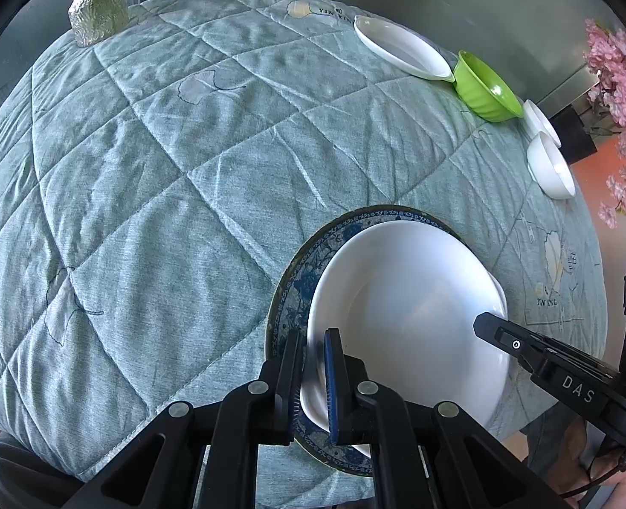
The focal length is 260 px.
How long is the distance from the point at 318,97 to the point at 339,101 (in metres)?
0.019

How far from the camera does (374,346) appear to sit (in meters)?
0.139

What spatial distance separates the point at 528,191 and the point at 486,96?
138mm

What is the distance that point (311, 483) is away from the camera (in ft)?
0.388

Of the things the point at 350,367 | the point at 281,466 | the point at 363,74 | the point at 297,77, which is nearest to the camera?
the point at 350,367

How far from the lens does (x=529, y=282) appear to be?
213 millimetres

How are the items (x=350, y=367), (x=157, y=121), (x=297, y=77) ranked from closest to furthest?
(x=350, y=367)
(x=157, y=121)
(x=297, y=77)

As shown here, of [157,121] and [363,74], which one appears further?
[363,74]

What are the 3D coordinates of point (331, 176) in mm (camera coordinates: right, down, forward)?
(13, -54, 178)

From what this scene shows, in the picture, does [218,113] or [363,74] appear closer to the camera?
[218,113]

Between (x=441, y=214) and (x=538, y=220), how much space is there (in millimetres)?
198

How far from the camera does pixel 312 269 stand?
138mm

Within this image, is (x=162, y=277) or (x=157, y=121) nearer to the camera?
(x=162, y=277)

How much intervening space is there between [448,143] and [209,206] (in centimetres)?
23.5

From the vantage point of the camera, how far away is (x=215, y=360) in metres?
0.129

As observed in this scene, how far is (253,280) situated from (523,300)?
259 mm

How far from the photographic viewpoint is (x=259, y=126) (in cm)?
17.7

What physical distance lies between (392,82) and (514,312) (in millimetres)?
272

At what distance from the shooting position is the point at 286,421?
6.4 cm

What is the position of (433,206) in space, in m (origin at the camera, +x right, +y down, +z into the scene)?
(0.099, -0.040, 0.196)

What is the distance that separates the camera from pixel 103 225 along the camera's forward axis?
0.129 metres

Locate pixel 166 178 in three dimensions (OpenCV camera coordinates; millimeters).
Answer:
(-96, -51, 149)

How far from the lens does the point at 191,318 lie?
13.2 centimetres
